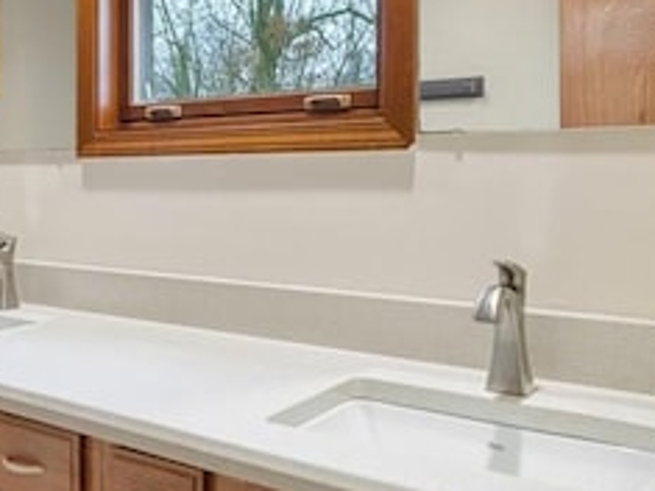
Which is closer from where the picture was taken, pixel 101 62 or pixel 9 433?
pixel 9 433

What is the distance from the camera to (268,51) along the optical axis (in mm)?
1702

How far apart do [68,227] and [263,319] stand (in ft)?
1.98

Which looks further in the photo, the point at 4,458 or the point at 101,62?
the point at 101,62

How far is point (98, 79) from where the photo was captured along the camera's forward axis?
70.9 inches

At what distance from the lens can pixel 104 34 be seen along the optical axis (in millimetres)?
1810

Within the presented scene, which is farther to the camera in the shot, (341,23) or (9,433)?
(341,23)

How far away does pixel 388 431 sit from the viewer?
52.4 inches

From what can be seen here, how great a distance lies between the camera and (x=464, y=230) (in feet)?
4.77

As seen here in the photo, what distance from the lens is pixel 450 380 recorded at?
1367 mm

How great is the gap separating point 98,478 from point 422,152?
797 millimetres

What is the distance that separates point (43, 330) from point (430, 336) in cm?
81

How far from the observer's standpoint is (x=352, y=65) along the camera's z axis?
1603 mm

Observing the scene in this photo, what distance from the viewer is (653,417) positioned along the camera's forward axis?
123 cm

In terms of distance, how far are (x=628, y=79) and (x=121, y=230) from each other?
108cm

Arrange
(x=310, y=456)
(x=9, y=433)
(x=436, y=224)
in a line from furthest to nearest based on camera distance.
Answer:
(x=436, y=224)
(x=9, y=433)
(x=310, y=456)

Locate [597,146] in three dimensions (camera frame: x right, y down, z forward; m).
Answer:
(0.41, -0.16, 1.35)

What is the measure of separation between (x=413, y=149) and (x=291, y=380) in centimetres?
48

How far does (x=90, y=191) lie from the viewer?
183 centimetres

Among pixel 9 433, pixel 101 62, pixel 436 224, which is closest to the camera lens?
pixel 9 433

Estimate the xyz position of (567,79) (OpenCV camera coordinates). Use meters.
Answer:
(0.38, -0.28, 1.38)

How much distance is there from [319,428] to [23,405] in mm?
461

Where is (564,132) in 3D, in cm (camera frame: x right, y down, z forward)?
(37, -19, 138)
